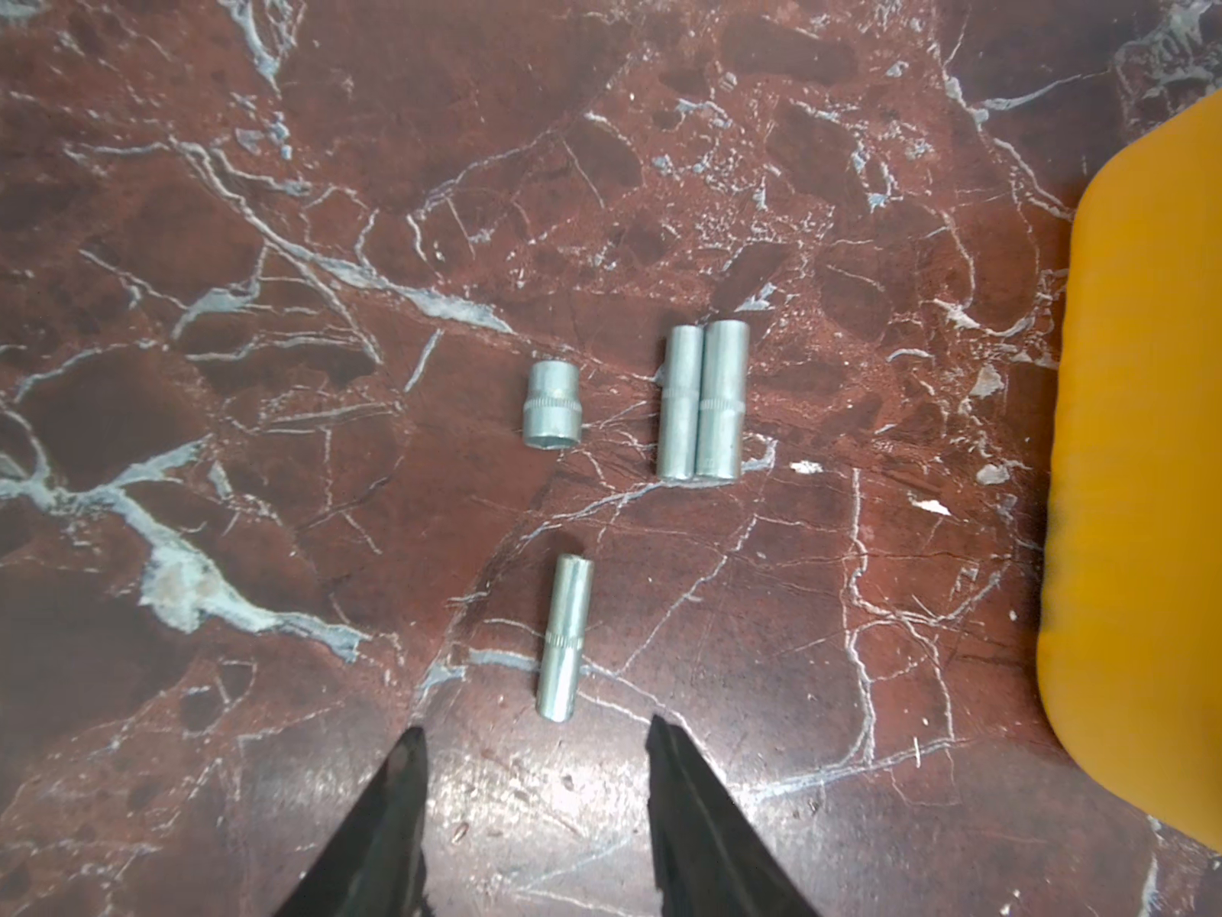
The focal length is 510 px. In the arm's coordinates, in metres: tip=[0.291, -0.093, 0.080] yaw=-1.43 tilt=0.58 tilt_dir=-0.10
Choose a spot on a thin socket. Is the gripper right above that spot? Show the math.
Thin socket: pixel (562, 639)
Going straight down, the gripper lands at: (506, 649)
Offset right in the picture ≈ 0.016 m
Offset up in the picture ≈ 0.005 m
Picture right, in the arm's axes = (cos(yaw), sin(yaw)) = (cos(-1.43), sin(-1.43)) = (0.140, -0.990)
Picture up, in the arm's axes = (-sin(yaw), cos(yaw)) = (0.990, 0.140)
Move = offset right × picture right + offset up × picture up = 0.016 × (0.140, -0.990) + 0.005 × (0.990, 0.140) = (0.007, -0.015) m
Target = tip + move = (0.291, -0.093) + (0.007, -0.015) = (0.298, -0.108) m
Length of the move = √(0.007² + (-0.015)²) = 0.017 m
Lined up (within 0.02 m)? 0.017 < 0.02, so yes
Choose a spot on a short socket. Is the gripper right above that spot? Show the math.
Short socket: pixel (551, 405)
Going straight down, the gripper lands at: (506, 649)
Offset right in the picture ≈ 0.011 m
Offset up in the picture ≈ 0.070 m
Picture right, in the arm's axes = (cos(yaw), sin(yaw)) = (cos(-1.43), sin(-1.43)) = (0.140, -0.990)
Picture up, in the arm's axes = (-sin(yaw), cos(yaw)) = (0.990, 0.140)
Move = offset right × picture right + offset up × picture up = 0.011 × (0.140, -0.990) + 0.070 × (0.990, 0.140) = (0.071, -0.001) m
Target = tip + move = (0.291, -0.093) + (0.071, -0.001) = (0.362, -0.094) m
Length of the move = √(0.071² + (-0.001)²) = 0.071 m
Lined up (within 0.02 m)? 0.071 ≥ 0.02, so no
